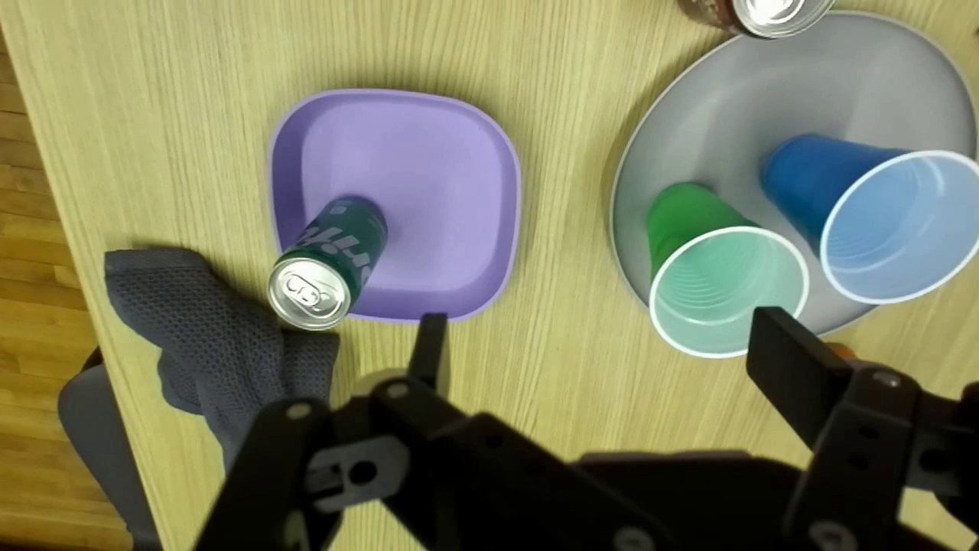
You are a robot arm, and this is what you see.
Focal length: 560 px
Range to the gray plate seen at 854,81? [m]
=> approximately 0.389 m
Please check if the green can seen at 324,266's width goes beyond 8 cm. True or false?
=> false
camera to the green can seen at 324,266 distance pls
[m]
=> approximately 0.344 m
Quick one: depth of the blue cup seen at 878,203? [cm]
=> approximately 37.3 cm
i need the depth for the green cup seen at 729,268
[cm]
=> approximately 40.8 cm
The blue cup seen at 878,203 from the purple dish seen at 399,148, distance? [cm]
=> approximately 33.2 cm
